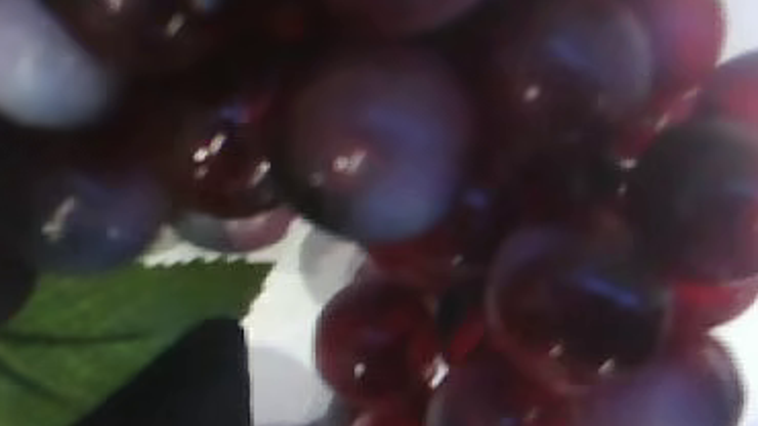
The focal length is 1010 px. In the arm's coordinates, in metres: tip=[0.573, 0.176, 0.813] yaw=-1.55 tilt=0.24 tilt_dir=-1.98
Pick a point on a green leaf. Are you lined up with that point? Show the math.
Green leaf: pixel (27, 359)
Where the gripper would land: (520, 387)
Gap right in the image ≈ -0.059 m
Gap up in the image ≈ -0.002 m
Image right, in the arm's axes = (cos(yaw), sin(yaw)) = (cos(-1.55), sin(-1.55)) = (0.021, -1.000)
Image up, in the arm's axes = (-sin(yaw), cos(yaw)) = (1.000, 0.021)
Move = gap right · image right + gap up · image up = -0.059 · (0.021, -1.000) + (-0.002) · (1.000, 0.021) = (-0.003, 0.059) m
Goal = tip + move = (0.573, 0.176) + (-0.003, 0.059) = (0.570, 0.235) m
Length of the move = √((-0.003)² + 0.059²) = 0.059 m
Lined up (within 0.02 m)? 0.059 ≥ 0.02, so no
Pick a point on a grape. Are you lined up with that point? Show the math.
Grape: pixel (457, 136)
Where the gripper would land: (520, 387)
Gap right in the image ≈ -0.009 m
Gap up in the image ≈ 0.042 m
Image right, in the arm's axes = (cos(yaw), sin(yaw)) = (cos(-1.55), sin(-1.55)) = (0.021, -1.000)
Image up, in the arm's axes = (-sin(yaw), cos(yaw)) = (1.000, 0.021)
Move = gap right · image right + gap up · image up = -0.009 · (0.021, -1.000) + 0.042 · (1.000, 0.021) = (0.042, 0.010) m
Goal = tip + move = (0.573, 0.176) + (0.042, 0.010) = (0.615, 0.186) m
Length of the move = √(0.042² + 0.010²) = 0.043 m
Lined up (within 0.02 m)? 0.043 ≥ 0.02, so no
